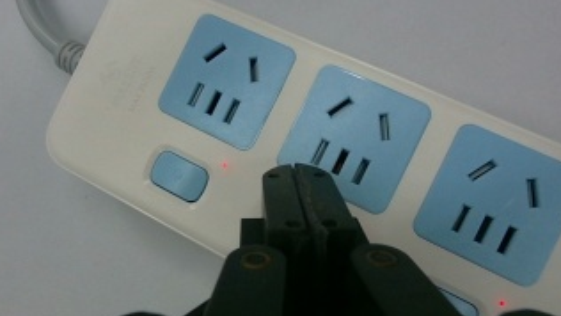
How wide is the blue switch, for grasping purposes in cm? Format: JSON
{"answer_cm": 1.1}
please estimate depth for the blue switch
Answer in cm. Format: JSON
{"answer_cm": 11.7}
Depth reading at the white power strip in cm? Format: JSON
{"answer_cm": 12.3}
